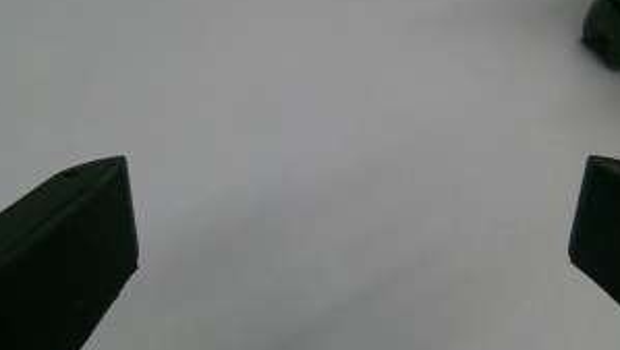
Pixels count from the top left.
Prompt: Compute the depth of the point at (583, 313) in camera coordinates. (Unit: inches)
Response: 8 inches

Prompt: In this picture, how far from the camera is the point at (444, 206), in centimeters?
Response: 22 centimeters

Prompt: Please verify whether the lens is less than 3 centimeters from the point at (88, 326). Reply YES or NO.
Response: NO

